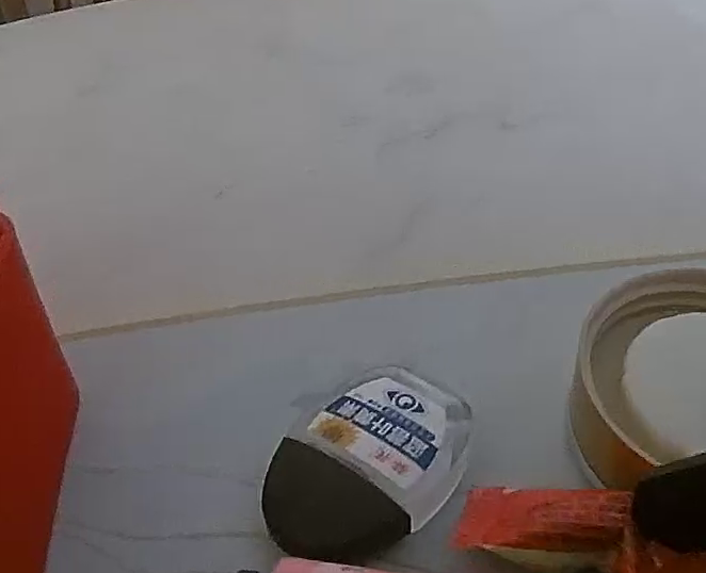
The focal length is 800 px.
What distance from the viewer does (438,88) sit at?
1.110ft

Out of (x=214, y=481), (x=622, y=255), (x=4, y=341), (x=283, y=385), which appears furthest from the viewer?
(x=622, y=255)

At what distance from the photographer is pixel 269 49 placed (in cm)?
38.0

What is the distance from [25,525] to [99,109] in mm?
230

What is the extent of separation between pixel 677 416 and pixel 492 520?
50mm

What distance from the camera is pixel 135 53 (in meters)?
0.391

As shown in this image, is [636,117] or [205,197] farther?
[636,117]

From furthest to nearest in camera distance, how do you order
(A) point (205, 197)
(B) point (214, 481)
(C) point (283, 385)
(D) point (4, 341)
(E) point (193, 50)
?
(E) point (193, 50)
(A) point (205, 197)
(C) point (283, 385)
(B) point (214, 481)
(D) point (4, 341)

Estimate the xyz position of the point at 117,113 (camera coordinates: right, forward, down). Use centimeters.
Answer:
(-10.5, 34.1, -7.9)

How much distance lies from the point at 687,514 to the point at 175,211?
0.204 meters

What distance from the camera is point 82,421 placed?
20.6cm

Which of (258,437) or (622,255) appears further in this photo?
(622,255)

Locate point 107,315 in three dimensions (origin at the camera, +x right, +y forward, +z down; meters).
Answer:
(-0.075, 0.237, 0.008)

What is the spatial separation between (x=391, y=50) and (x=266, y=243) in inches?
6.12

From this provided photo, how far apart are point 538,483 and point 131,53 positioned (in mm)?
314

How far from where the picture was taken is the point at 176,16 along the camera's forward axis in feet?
1.399

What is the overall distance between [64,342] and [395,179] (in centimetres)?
12.7

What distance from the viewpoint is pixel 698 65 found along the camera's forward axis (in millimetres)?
359

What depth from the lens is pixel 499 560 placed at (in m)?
0.164

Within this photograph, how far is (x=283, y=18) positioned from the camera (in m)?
0.410

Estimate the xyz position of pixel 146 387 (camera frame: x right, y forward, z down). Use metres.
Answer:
(-0.057, 0.214, 0.027)

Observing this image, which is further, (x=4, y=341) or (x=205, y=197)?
(x=205, y=197)

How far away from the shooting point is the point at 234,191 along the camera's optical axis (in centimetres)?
28.4
